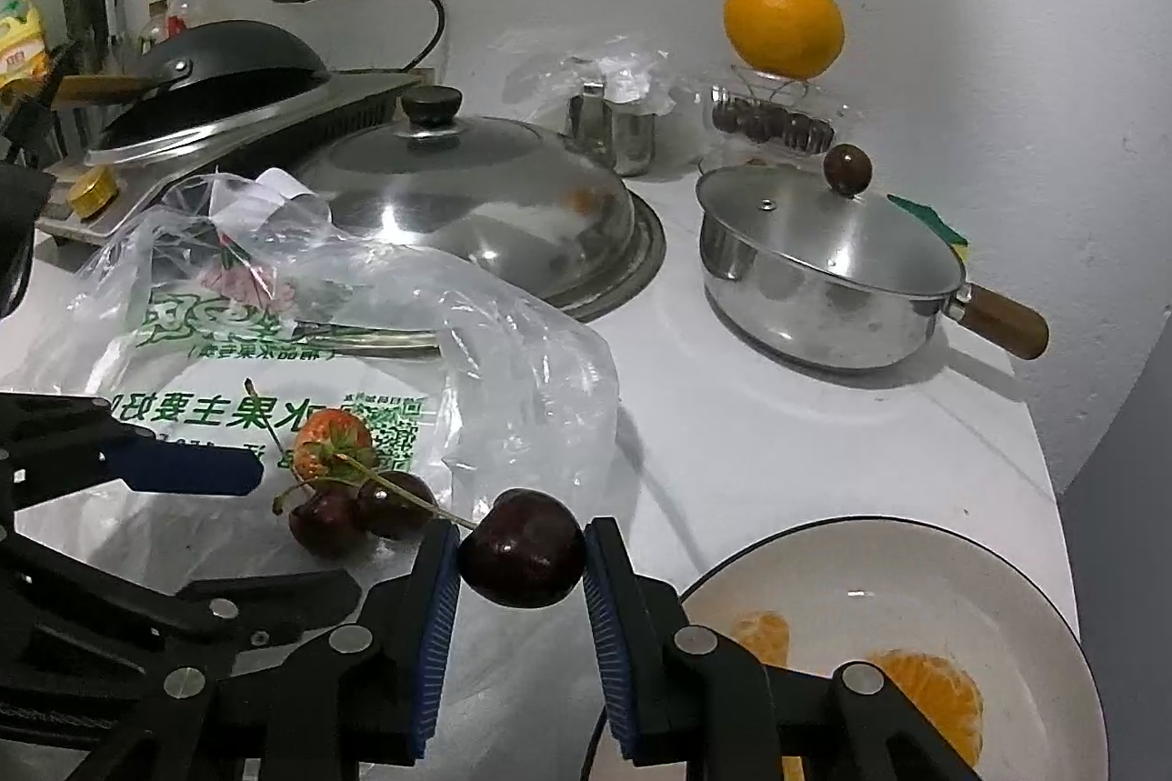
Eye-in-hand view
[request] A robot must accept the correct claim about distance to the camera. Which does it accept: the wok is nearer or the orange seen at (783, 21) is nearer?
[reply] The orange is nearer
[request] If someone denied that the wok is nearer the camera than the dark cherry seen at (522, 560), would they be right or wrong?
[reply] Right
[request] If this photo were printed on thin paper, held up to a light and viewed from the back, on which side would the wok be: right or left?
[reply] Right
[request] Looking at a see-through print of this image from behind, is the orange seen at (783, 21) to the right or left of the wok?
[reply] Left
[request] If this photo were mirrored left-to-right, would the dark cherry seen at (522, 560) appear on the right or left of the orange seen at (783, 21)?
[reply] Right
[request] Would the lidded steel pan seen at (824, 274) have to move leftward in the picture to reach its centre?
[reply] Yes
